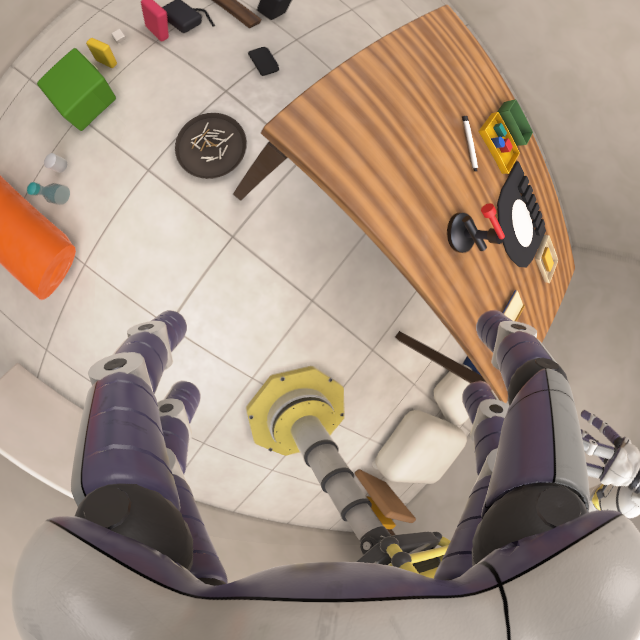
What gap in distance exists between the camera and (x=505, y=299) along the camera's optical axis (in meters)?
0.806

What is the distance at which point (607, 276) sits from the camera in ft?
6.490

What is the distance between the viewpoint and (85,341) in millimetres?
1041

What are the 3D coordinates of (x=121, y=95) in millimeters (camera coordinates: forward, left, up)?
(780, 885, 1001)

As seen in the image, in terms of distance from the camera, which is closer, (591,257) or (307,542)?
(307,542)

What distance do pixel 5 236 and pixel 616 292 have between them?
4.422 m

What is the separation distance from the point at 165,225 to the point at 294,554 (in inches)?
87.24

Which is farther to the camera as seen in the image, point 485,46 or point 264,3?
point 485,46

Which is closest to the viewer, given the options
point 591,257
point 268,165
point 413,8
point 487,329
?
point 487,329

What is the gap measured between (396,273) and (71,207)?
66.91 inches

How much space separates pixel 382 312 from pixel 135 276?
129.4 centimetres

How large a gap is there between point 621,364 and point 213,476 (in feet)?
11.267

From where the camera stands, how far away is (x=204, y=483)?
1.502 metres

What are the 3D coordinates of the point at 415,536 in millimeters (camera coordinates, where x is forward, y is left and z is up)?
(699, -304, -690)

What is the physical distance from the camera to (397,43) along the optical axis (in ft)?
1.436

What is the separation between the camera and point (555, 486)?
4.2 cm

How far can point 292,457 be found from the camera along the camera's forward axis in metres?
1.686

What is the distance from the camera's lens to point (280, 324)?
1402mm

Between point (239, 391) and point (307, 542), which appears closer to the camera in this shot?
point (239, 391)

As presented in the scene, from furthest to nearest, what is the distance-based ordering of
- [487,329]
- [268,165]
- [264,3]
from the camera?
1. [264,3]
2. [268,165]
3. [487,329]

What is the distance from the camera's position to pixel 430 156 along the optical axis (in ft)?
1.828

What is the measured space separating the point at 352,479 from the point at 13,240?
5.370ft

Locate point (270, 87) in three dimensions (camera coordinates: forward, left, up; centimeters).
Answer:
(102.7, 23.2, 109.2)
